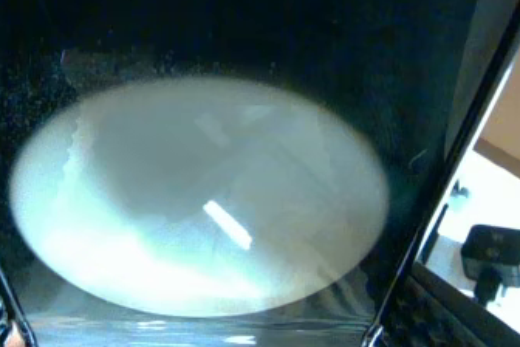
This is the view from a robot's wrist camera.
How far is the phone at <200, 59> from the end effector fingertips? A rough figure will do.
The phone at <200, 59> sits 2 in from the gripper's fingertips.
